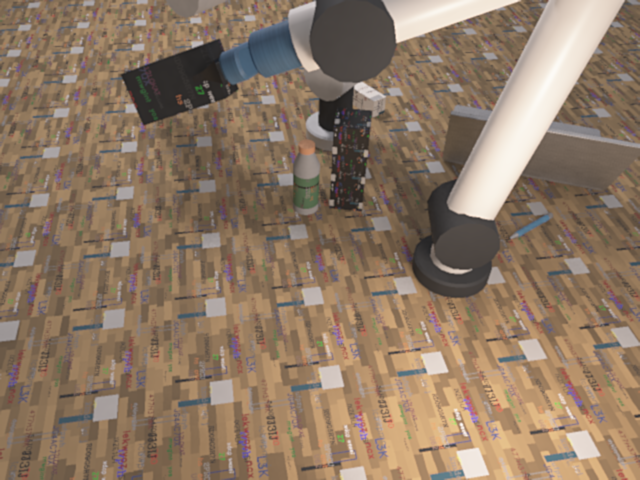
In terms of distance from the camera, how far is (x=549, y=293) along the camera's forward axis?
1.03 metres

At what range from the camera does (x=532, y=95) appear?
78.0 cm

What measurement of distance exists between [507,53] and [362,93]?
550 millimetres

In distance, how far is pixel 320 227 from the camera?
113.3 cm

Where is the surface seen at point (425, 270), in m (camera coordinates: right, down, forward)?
(0.180, 0.052, 1.011)

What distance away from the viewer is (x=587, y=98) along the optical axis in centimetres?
152.7

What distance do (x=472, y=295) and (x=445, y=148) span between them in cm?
36.9

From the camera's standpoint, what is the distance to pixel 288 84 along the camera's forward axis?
1.53 meters

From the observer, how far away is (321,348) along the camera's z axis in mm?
928

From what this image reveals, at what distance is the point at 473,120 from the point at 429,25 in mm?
417

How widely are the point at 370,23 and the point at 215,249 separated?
538 mm

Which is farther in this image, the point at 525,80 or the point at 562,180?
the point at 562,180

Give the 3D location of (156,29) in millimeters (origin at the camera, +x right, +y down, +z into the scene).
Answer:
(-478, -616, 1738)

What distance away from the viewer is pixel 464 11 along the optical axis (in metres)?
0.70

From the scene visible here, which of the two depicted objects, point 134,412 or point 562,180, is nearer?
point 134,412

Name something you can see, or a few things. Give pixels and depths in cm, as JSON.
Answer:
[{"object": "box", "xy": [176, 84], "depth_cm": 78.9}, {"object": "marker", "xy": [531, 226], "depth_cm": 114.0}]

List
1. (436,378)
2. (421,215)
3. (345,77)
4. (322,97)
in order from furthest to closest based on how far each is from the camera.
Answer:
(322,97)
(421,215)
(436,378)
(345,77)

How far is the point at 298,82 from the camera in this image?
153.8cm
